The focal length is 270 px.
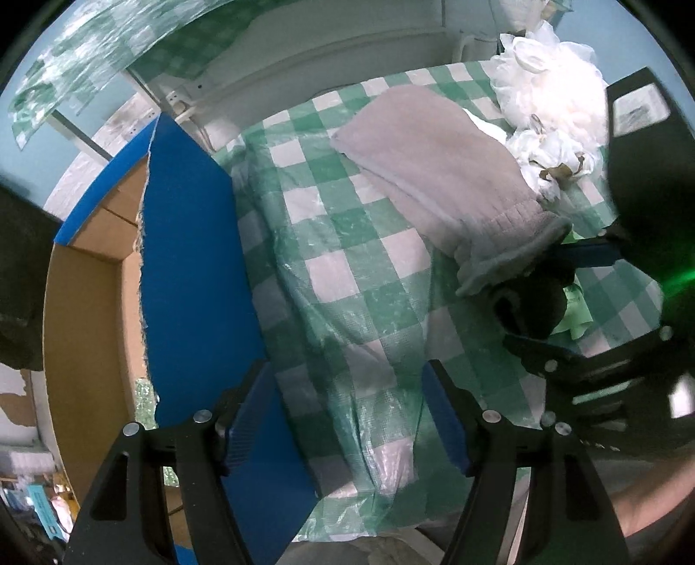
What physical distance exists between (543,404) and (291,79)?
91.0 centimetres

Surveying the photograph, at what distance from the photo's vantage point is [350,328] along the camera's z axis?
173 millimetres

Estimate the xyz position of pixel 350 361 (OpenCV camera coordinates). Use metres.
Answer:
(0.003, 0.044, 0.165)

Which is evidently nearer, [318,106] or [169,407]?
[169,407]

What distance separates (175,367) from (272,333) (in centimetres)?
9.8

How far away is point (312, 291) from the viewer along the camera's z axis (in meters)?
0.18

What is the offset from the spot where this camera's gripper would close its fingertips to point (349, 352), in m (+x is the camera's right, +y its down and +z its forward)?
(0.002, 0.003, 0.037)

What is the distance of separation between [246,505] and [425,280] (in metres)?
0.18

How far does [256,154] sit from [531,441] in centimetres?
29.1

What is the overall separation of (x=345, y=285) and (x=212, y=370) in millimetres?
104

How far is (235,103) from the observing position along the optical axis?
610mm

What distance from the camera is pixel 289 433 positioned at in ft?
0.54

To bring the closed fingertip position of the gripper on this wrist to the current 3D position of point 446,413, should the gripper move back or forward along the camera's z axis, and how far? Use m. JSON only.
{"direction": "back", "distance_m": 0.049}

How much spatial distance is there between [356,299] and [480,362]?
0.316 feet

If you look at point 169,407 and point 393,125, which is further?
point 393,125

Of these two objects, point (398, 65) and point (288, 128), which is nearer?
point (288, 128)

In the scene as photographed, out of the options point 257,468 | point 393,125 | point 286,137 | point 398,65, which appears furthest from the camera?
point 398,65

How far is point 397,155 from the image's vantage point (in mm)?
180

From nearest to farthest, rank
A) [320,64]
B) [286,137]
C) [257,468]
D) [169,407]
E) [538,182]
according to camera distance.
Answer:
[169,407] < [257,468] < [538,182] < [286,137] < [320,64]

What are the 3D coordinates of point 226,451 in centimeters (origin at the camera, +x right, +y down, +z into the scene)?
(-3.5, 4.6, 6.2)

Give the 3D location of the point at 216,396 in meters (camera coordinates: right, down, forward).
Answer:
(-0.063, 0.050, 0.111)

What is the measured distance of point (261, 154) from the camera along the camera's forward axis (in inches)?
9.00

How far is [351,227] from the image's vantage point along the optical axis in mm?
199

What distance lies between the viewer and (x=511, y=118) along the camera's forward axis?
0.18 metres

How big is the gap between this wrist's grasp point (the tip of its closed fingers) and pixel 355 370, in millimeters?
36

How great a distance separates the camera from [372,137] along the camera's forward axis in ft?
0.64

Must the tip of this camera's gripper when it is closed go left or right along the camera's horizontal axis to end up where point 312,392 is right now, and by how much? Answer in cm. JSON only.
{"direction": "left", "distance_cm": 2.3}
